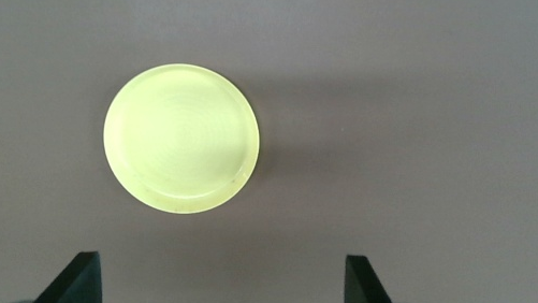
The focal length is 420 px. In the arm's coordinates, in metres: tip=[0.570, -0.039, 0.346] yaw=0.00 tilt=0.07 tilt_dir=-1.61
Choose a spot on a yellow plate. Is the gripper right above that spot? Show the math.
Yellow plate: pixel (180, 129)
Where the gripper would land: (242, 109)
Offset right in the image ~ -0.076 m
Offset up in the image ~ -0.025 m
Image right, in the arm's axes = (cos(yaw), sin(yaw)) = (cos(0.00), sin(0.00)) = (1.000, 0.000)
Image up, in the arm's axes = (-sin(yaw), cos(yaw)) = (0.000, 1.000)
Move = offset right * image right + offset up * image up = -0.076 * (1.000, 0.000) + (-0.025) * (0.000, 1.000) = (-0.076, -0.025) m
Goal = tip + move = (0.570, -0.039) + (-0.076, -0.025) = (0.494, -0.064) m
Length of the move = sqrt((-0.076)**2 + (-0.025)**2) = 0.080 m
Lined up (within 0.02 m)? 0.080 >= 0.02, so no
